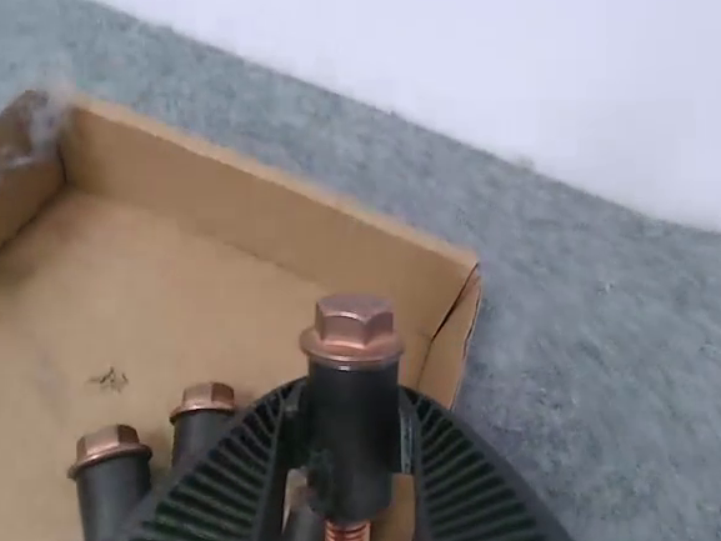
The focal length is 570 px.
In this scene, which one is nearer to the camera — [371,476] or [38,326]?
[371,476]

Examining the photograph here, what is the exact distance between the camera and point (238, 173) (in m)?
0.222

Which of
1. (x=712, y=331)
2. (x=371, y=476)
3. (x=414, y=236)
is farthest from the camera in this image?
(x=712, y=331)

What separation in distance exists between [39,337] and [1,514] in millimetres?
66

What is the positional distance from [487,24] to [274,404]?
247 millimetres

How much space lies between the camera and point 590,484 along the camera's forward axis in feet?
0.811

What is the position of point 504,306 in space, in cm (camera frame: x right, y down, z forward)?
(7.3, 1.9, 28.8)

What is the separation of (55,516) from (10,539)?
0.015 meters

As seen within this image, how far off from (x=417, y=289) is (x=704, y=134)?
0.187 metres

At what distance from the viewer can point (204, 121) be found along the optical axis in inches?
12.59

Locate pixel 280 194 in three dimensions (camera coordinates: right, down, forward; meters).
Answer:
(-0.031, -0.030, 0.223)

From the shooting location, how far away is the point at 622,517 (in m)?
0.242

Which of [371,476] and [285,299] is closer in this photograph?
[371,476]

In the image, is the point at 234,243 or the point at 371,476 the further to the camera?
the point at 234,243

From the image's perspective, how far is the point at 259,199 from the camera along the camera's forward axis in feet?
0.752

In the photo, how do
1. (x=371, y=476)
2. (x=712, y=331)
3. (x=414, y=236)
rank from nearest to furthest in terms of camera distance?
1. (x=371, y=476)
2. (x=414, y=236)
3. (x=712, y=331)

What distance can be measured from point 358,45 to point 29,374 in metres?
0.234

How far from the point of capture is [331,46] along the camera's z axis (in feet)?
1.079

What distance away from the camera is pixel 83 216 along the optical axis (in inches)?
10.11

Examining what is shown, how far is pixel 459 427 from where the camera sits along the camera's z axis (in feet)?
0.338

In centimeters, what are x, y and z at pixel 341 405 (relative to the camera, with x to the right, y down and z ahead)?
(-0.4, 2.6, 11.0)

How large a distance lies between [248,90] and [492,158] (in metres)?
0.152

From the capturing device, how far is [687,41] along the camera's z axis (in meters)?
0.267
